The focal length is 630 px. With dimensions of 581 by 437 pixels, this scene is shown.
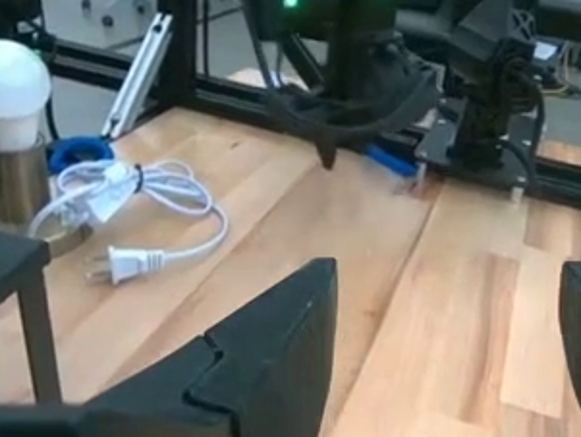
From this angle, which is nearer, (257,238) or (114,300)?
(114,300)

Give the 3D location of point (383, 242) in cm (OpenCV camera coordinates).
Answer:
(8.3, 2.1, 55.3)

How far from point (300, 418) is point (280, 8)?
0.43 meters

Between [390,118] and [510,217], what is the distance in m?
0.18

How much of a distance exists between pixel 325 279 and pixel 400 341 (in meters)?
0.37

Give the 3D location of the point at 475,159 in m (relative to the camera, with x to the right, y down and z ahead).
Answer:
(0.201, -0.063, 0.655)

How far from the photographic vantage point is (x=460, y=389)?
41.0cm

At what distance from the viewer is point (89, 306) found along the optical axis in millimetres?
464

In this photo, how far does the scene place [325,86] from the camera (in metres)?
0.55

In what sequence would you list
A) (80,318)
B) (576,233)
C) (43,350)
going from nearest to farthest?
(43,350) < (80,318) < (576,233)

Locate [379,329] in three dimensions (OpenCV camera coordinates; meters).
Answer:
(0.066, 0.080, 0.457)

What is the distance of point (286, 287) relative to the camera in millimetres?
92

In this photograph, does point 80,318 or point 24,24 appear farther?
point 24,24

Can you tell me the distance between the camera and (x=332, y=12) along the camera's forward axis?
0.49 meters

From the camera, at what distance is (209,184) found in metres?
0.62

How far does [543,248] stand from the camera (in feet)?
1.85

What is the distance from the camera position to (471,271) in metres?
0.52

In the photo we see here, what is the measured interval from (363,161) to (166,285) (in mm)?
286

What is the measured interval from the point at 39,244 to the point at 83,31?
11.108 ft

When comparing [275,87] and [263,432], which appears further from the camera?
[275,87]

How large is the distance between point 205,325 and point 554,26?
74.6 centimetres

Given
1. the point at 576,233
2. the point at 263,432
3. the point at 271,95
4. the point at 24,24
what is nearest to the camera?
the point at 263,432

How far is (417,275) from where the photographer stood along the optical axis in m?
0.52
